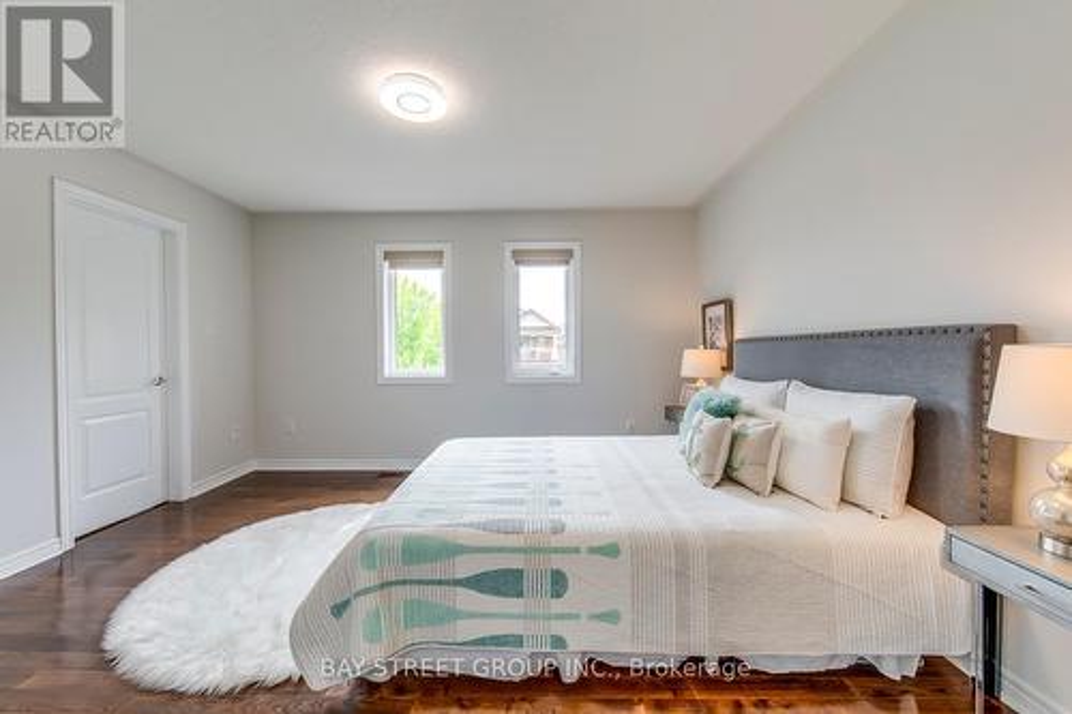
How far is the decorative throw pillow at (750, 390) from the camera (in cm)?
258.2
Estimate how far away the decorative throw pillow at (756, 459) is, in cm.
203.1
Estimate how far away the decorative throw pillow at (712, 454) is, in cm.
212.5
